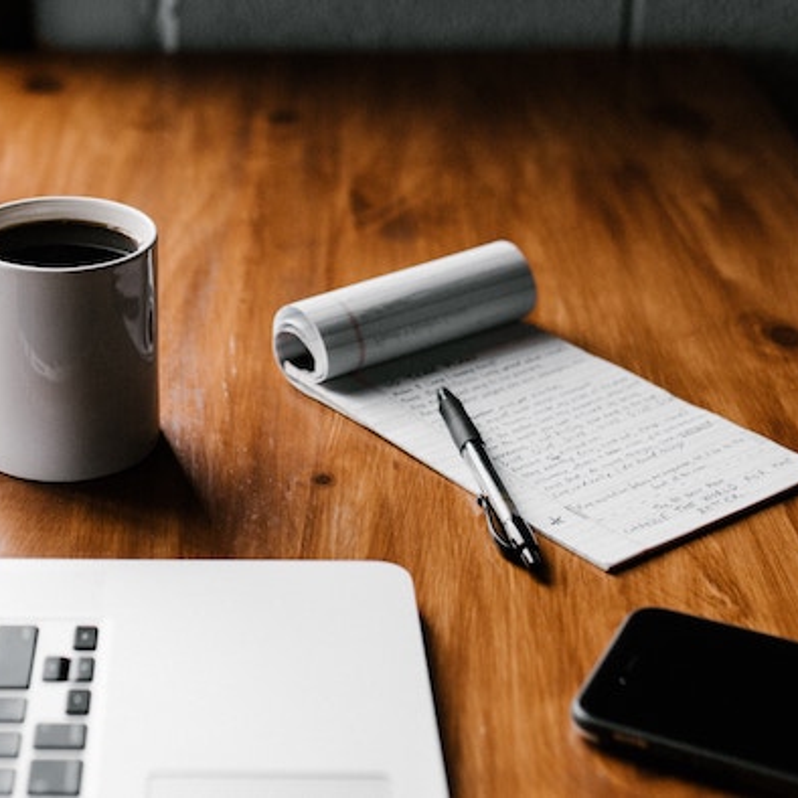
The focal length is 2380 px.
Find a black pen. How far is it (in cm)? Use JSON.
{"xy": [491, 489], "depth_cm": 107.5}
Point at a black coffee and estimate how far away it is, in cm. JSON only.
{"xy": [57, 244], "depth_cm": 108.5}
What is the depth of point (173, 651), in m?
0.967
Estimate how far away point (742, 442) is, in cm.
113.1
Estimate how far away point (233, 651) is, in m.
0.969
